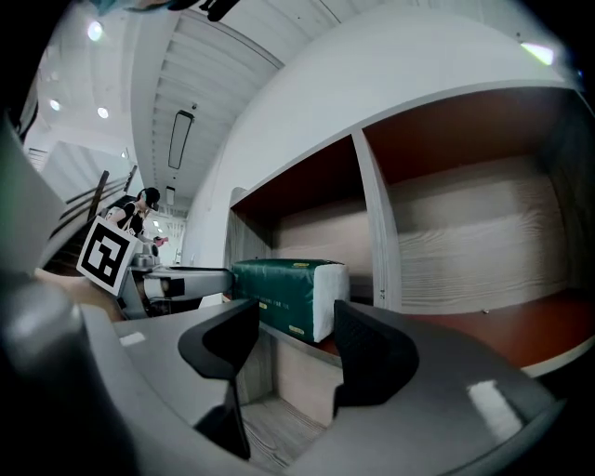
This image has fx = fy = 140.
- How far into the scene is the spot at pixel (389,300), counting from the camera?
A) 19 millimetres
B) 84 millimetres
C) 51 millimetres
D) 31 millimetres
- B
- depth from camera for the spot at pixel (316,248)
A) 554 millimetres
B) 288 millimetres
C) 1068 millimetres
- B
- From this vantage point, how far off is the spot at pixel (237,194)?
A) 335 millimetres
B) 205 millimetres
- A
